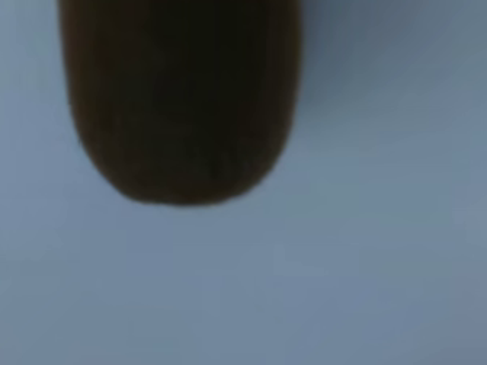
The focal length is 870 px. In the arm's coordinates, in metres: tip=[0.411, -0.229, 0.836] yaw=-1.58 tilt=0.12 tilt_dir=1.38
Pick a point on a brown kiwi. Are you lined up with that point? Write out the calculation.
Brown kiwi: pixel (180, 16)
Going straight down, the gripper lands at: (229, 104)
Gap right in the image ≈ -0.010 m
Gap up in the image ≈ 0.018 m
Image right, in the arm's axes = (cos(yaw), sin(yaw)) = (cos(-1.58), sin(-1.58)) = (-0.009, -1.000)
Image up, in the arm's axes = (-sin(yaw), cos(yaw)) = (1.000, -0.009)
Move = gap right × image right + gap up × image up = -0.010 × (-0.009, -1.000) + 0.018 × (1.000, -0.009) = (0.018, 0.010) m
New position = tip + move = (0.411, -0.229) + (0.018, 0.010) = (0.429, -0.219) m
Length of the move = √(0.018² + 0.010²) = 0.021 m
Lined up (within 0.02 m)? 0.021 ≥ 0.02, so no
